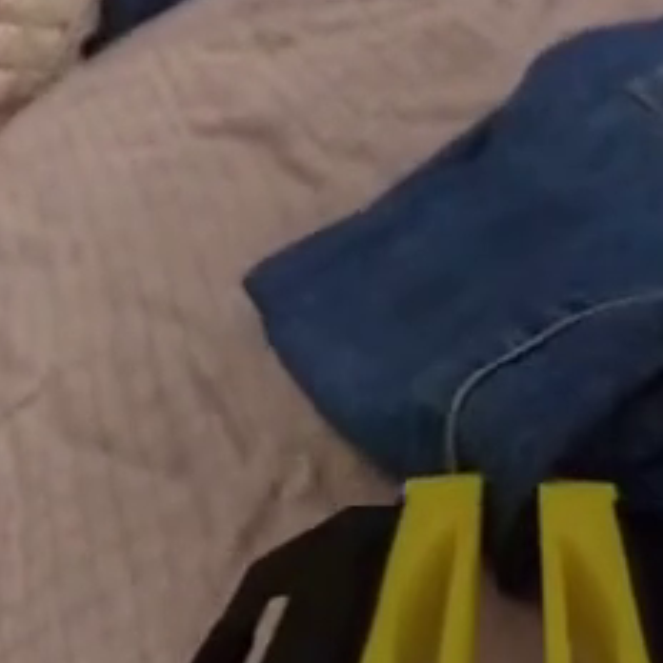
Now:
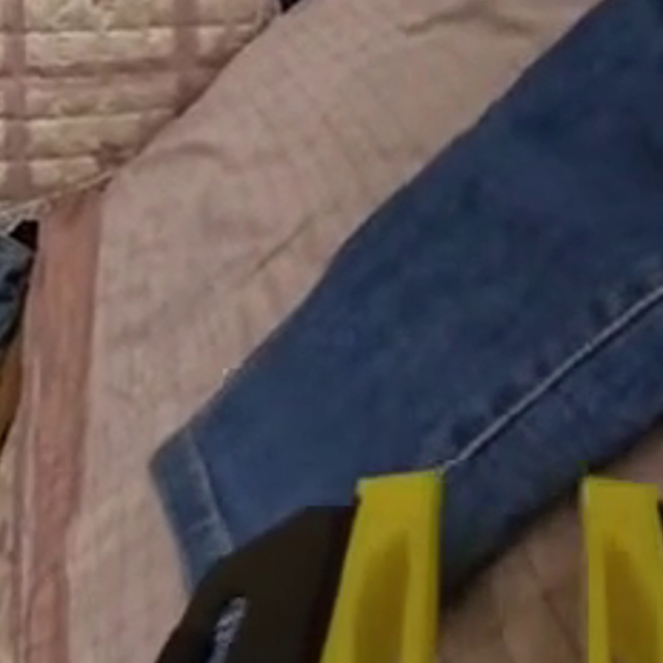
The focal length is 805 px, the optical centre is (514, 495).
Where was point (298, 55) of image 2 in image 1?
[84, 125]
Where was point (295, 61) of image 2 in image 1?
[80, 132]
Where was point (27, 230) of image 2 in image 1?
out of view
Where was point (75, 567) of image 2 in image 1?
out of view
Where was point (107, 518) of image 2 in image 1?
out of view
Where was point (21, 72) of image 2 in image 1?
out of view
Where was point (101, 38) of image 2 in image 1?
out of view
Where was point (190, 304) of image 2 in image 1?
out of view
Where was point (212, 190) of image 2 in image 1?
out of view
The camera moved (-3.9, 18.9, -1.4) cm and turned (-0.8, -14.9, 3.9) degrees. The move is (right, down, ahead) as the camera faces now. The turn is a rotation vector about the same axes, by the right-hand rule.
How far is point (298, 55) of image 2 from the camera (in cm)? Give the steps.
In image 1: (84, 125)
Lens distortion: too large to triangulate
Estimated depth ~ 120.2 cm
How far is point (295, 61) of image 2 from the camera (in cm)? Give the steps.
In image 1: (80, 132)
Lens distortion: too large to triangulate
Estimated depth ~ 119.3 cm
